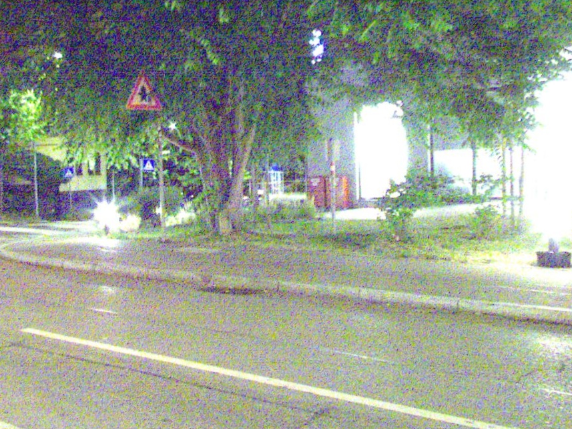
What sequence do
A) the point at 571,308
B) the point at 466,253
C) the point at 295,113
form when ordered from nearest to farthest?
the point at 571,308 < the point at 466,253 < the point at 295,113

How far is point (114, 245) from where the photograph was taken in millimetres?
12509

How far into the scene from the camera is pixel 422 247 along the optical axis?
11352mm

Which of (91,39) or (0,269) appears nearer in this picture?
(0,269)

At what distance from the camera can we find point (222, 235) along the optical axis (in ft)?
42.4

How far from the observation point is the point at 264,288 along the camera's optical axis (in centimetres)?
859

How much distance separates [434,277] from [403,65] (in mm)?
5264

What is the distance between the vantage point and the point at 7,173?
31935 mm

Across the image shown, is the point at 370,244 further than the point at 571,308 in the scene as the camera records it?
Yes

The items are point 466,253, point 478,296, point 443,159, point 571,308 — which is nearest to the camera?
point 571,308

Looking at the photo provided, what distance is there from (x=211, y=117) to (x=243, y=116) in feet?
2.10

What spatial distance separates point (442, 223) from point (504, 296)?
8.63 metres

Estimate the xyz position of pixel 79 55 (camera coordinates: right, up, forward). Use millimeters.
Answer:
(-4570, 3422, 14115)

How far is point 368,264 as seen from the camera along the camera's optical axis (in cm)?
968

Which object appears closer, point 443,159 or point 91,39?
point 91,39

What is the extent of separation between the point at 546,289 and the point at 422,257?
2594mm

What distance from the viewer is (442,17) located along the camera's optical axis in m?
8.54

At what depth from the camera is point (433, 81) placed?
43.5ft

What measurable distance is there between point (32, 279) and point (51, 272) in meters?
0.75

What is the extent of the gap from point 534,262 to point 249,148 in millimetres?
5242

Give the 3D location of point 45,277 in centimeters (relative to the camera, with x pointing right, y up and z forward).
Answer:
(-359, -93, 961)

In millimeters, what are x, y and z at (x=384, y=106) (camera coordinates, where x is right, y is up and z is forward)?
(1843, 2037, 13254)

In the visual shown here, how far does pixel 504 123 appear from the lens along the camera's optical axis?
10.9 meters
